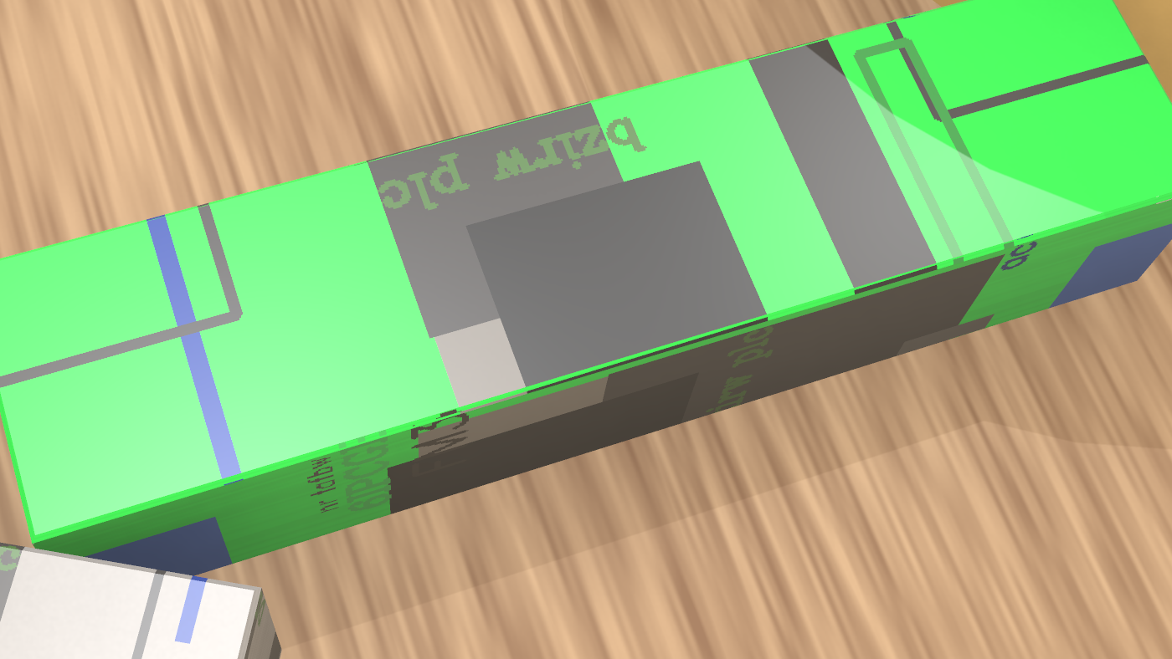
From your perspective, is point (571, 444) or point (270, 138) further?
point (270, 138)

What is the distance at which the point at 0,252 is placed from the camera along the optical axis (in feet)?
0.996

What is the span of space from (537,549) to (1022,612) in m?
0.083

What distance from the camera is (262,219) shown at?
26.8cm

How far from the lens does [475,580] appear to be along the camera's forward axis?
11.24 inches

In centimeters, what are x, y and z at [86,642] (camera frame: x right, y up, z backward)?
(-6.9, -4.4, -23.9)

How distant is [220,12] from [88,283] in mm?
86

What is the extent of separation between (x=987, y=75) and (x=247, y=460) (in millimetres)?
138

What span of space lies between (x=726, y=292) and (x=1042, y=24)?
7.8 centimetres

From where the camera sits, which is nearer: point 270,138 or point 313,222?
point 313,222

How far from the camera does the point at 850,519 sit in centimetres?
29.5

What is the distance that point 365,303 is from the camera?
0.263 metres

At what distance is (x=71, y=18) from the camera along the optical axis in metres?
0.325

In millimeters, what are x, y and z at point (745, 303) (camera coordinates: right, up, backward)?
(25, 4, -269)

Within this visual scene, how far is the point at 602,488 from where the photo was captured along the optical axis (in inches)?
11.58

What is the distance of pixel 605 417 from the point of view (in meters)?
0.283

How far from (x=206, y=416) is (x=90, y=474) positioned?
18 mm

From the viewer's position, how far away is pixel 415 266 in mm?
267

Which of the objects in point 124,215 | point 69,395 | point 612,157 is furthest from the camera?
point 124,215

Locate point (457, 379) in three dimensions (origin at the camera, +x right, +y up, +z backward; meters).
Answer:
(-0.019, -0.008, -0.259)

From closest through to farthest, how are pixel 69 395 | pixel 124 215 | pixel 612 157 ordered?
pixel 69 395, pixel 612 157, pixel 124 215

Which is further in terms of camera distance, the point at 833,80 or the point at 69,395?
the point at 833,80

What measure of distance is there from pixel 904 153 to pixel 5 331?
0.474 ft
